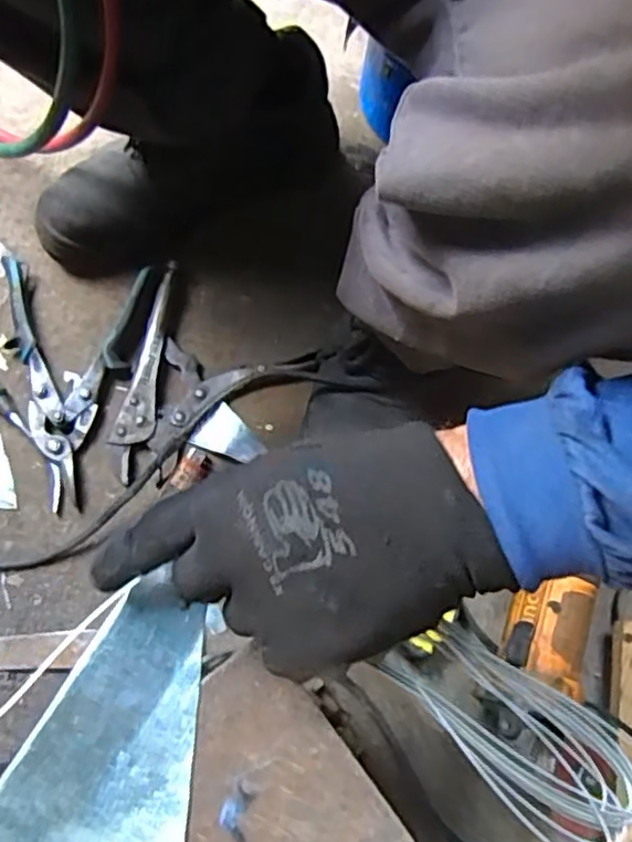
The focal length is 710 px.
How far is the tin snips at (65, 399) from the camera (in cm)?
63.5
